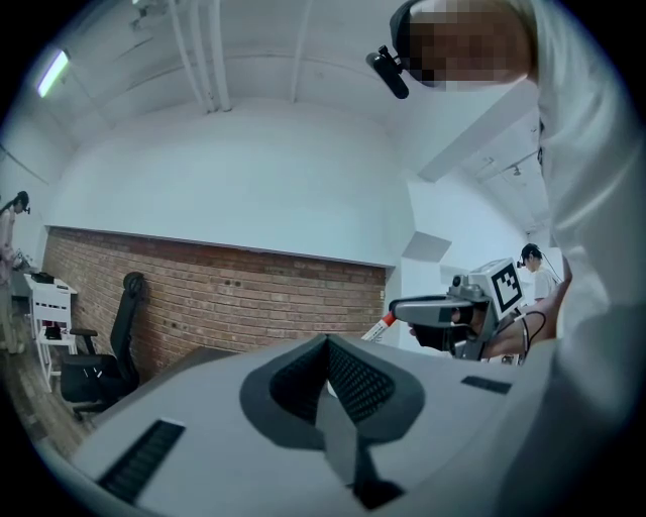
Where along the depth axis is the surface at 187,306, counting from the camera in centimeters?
It's about 79.0 cm away.

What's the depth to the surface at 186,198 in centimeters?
78.5 cm from the camera.

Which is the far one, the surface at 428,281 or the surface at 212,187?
The surface at 428,281 is more distant.

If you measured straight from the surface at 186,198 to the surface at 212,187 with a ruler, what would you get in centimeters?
20.3 cm

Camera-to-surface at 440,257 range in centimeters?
I'd estimate 102.7 cm.

